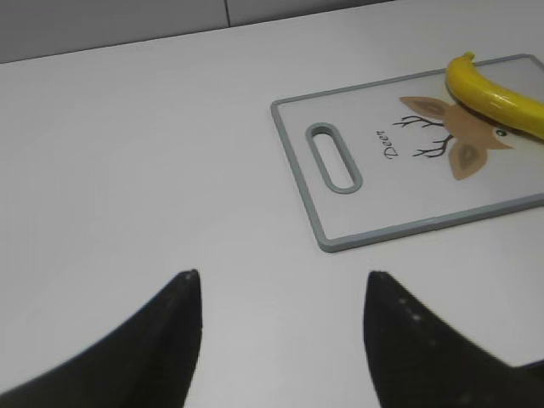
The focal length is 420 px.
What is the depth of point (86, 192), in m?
0.453
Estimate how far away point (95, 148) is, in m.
0.497
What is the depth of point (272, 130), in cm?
50.3
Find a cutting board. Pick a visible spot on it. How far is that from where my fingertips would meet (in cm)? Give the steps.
Where the fingertips would meet: pixel (282, 303), depth: about 12.0 cm
Cutting board: pixel (357, 213), depth: about 41.1 cm
Forward = object depth - fingertip depth = 41.1 - 12.0 = 29.1 cm
Right of the fingertips: about 8.0 cm
Down from the fingertips: about -1.0 cm
Straight-line distance = sqrt(forward^2 + right^2 + down^2) = sqrt(29.1^2 + 8.0^2 + (-1.0)^2) = 30.2 cm
